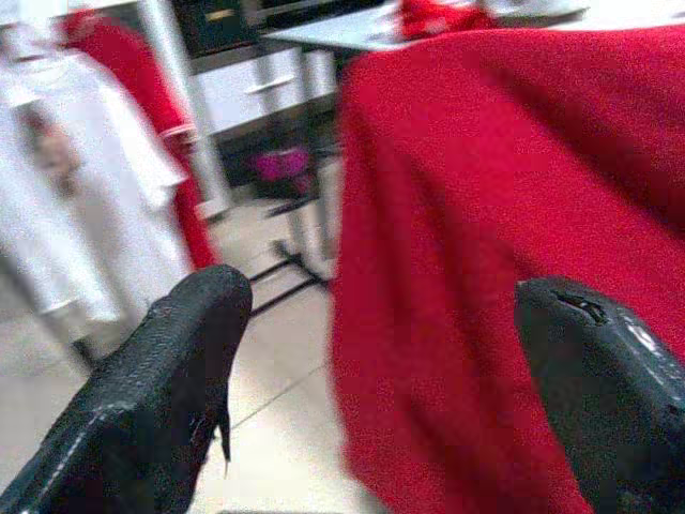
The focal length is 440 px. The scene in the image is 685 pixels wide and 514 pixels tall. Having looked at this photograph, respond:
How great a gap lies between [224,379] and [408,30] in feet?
2.801

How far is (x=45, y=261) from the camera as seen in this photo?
0.852m

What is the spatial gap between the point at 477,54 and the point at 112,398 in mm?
207

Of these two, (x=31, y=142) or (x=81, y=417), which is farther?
(x=31, y=142)

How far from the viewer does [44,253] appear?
84.2 cm

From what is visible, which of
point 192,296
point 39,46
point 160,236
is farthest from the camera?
point 160,236

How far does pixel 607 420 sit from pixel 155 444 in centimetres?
6.9

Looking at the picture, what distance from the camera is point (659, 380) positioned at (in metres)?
0.060

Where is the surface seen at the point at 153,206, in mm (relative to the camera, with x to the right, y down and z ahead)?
(-380, -100, 858)

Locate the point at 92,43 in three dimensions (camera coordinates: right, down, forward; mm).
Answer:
(-444, -374, 757)

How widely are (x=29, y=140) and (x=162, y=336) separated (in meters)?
0.859

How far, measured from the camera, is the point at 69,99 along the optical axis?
2.459 ft

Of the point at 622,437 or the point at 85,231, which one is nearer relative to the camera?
the point at 622,437

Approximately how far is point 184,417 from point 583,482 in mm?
71

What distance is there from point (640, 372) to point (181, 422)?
68mm

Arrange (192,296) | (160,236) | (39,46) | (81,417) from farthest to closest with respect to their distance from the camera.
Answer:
1. (160,236)
2. (39,46)
3. (192,296)
4. (81,417)

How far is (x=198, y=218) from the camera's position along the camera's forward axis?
94.4 centimetres

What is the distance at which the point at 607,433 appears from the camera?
0.069 m

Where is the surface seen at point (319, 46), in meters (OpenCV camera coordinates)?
(-0.055, -0.446, 0.918)

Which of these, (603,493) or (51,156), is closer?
(603,493)

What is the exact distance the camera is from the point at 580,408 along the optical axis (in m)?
0.076

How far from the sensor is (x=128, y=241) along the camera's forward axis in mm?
915

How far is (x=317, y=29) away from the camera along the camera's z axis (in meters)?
1.020
